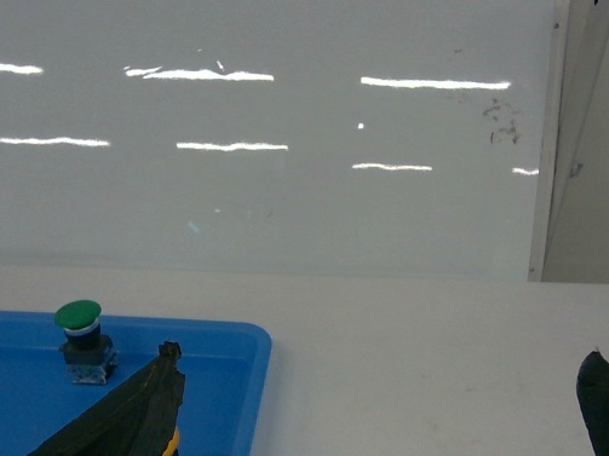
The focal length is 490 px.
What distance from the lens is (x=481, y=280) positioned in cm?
64.9

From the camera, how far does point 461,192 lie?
25.44 inches

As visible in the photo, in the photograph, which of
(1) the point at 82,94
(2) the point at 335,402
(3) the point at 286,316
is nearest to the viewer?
(2) the point at 335,402

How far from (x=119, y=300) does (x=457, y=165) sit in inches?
18.13

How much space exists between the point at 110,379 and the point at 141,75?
377mm

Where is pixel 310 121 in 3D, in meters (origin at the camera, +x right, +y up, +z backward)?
(0.009, 0.136, -0.640)

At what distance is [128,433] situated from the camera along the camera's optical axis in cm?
7.8

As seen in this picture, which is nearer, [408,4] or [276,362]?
[276,362]

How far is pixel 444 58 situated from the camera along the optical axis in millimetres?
625

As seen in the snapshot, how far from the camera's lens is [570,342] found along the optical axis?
0.522 meters

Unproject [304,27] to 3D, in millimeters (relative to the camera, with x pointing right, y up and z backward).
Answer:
(1, 248, -620)

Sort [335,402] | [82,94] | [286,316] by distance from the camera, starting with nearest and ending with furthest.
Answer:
[335,402] < [286,316] < [82,94]

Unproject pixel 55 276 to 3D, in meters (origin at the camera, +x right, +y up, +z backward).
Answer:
(-0.321, -0.064, -0.646)

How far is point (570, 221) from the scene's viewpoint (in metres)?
0.672

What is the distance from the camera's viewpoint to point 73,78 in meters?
0.645

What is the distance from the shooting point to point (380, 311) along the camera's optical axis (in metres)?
0.575

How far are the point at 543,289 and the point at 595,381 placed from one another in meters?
0.593

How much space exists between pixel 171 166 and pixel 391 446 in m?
0.447

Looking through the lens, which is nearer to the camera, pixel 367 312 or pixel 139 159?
pixel 367 312

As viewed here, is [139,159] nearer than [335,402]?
No

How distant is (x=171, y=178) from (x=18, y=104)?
20.9 centimetres

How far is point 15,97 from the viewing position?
0.654 m

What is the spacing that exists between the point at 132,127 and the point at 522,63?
509 mm
